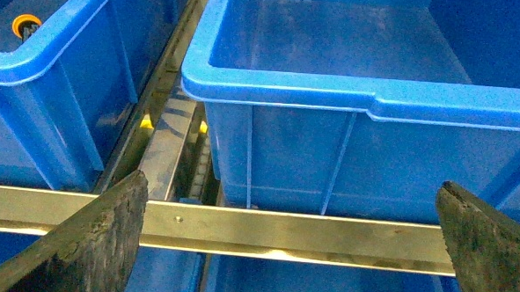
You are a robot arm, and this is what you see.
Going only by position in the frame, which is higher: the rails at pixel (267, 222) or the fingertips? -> the fingertips
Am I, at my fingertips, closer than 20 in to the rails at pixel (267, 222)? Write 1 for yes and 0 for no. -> 1
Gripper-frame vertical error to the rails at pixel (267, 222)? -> 6.5 in down
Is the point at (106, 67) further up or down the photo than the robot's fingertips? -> up
